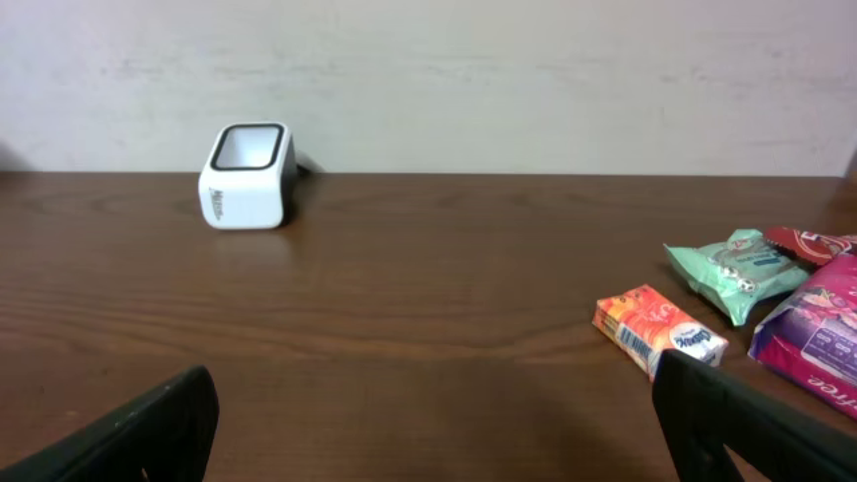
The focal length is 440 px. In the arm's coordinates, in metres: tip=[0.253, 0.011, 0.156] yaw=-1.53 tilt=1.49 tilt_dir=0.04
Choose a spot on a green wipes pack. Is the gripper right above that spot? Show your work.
Green wipes pack: pixel (737, 269)
Where the gripper would land: below the picture
Offset right in the picture: about 0.256 m
Offset up in the picture: about 0.233 m
Picture right, in the arm's axes = (cos(yaw), sin(yaw)) = (cos(-1.53), sin(-1.53)) = (0.041, -0.999)
Picture up, in the arm's axes = (-sin(yaw), cos(yaw)) = (0.999, 0.041)
Move = offset right * picture right + offset up * picture up = 0.256 * (0.041, -0.999) + 0.233 * (0.999, 0.041) = (0.243, -0.246) m
Goal = tip + move = (0.253, 0.011) + (0.243, -0.246) = (0.496, -0.235) m
Length of the move = sqrt(0.243^2 + (-0.246)^2) = 0.346 m
Lined up (within 0.02 m)? 0.346 >= 0.02, so no
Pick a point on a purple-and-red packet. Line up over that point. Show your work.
Purple-and-red packet: pixel (805, 336)
Where the gripper would land: below the picture
Offset right in the picture: about 0.249 m
Offset up in the picture: about 0.152 m
Picture right, in the arm's axes = (cos(yaw), sin(yaw)) = (cos(-1.53), sin(-1.53)) = (0.041, -0.999)
Picture up, in the arm's axes = (-sin(yaw), cos(yaw)) = (0.999, 0.041)
Move = offset right * picture right + offset up * picture up = 0.249 * (0.041, -0.999) + 0.152 * (0.999, 0.041) = (0.162, -0.243) m
Goal = tip + move = (0.253, 0.011) + (0.162, -0.243) = (0.415, -0.232) m
Length of the move = sqrt(0.162^2 + (-0.243)^2) = 0.292 m
Lined up to begin with (within 0.02 m)? 0.292 >= 0.02, so no
